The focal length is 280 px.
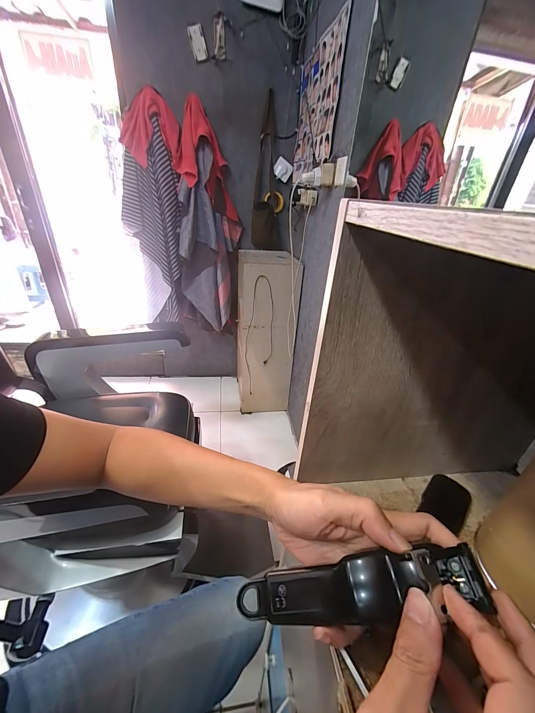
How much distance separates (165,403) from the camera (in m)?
0.934

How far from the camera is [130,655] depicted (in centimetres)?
40.9

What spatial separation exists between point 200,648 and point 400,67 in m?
2.118

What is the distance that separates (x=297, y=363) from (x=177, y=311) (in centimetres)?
78.1

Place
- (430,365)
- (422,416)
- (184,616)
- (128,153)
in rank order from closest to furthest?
(430,365) → (422,416) → (184,616) → (128,153)

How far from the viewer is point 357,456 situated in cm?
31.8

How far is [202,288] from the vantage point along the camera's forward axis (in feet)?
5.122

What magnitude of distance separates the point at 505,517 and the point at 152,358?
194.1cm

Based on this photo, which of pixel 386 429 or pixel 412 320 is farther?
pixel 386 429

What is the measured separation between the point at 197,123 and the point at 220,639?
1.689 metres

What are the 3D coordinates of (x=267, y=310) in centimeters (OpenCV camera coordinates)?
(0.1, -23.8, 145.3)

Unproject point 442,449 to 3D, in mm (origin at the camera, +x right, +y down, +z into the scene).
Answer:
(209, 111, 335)

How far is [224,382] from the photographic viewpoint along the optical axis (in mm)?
2043

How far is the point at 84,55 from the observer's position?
1.173 meters

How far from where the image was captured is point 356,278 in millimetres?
213

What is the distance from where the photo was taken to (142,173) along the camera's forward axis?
1.289m

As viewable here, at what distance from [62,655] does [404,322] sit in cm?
64.6

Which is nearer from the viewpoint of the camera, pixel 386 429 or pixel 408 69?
pixel 386 429

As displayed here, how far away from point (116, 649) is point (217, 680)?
0.569 ft

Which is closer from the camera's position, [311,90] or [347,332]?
[347,332]

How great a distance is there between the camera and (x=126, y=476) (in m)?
0.348

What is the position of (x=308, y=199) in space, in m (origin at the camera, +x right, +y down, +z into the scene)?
(0.175, -0.669, 1.197)

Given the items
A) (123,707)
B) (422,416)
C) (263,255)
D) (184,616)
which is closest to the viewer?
(422,416)
